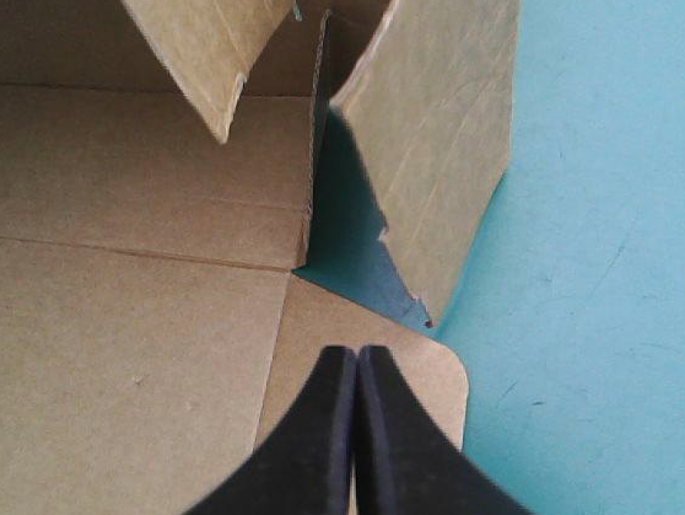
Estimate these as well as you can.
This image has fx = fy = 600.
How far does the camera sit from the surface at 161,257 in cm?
About 33.1 cm.

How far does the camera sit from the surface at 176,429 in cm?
About 30.3 cm.

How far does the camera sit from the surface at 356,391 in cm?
About 10.0 cm.

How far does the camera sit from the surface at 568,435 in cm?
About 26.8 cm.

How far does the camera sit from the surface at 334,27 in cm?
About 26.1 cm.

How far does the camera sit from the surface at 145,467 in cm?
About 30.1 cm.

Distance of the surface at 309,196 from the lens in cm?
About 30.3 cm.

